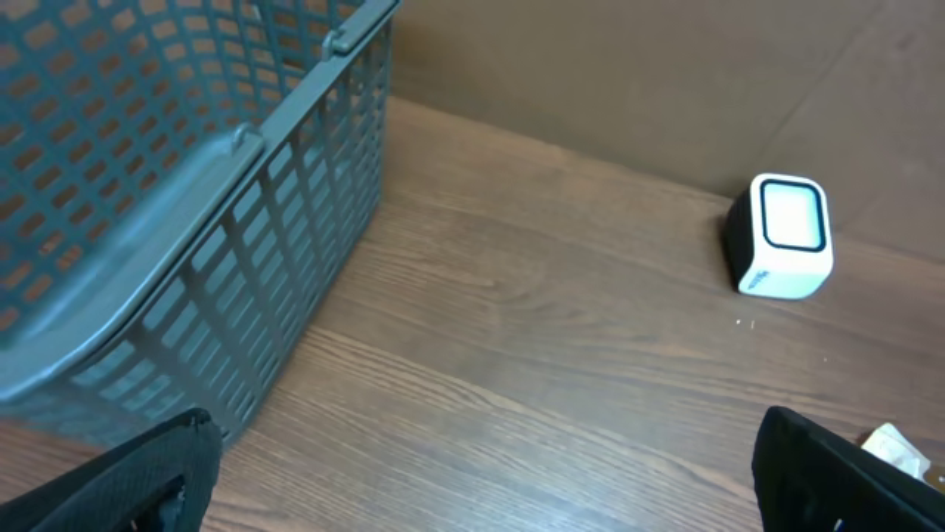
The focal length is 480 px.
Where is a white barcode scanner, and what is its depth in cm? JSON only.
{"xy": [775, 234], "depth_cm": 53.3}
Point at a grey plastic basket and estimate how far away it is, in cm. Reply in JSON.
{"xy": [192, 118], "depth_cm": 54.5}
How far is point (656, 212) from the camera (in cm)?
63.7
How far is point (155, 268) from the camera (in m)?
0.209
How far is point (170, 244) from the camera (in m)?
0.215
